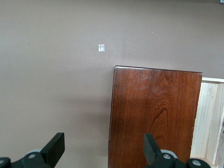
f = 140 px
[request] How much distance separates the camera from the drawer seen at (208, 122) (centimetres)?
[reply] 51.1cm
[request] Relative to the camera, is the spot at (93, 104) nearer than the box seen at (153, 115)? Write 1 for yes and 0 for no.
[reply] 0
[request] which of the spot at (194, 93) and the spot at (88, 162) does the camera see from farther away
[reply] the spot at (88, 162)
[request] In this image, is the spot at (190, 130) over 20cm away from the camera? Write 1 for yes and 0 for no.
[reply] 1
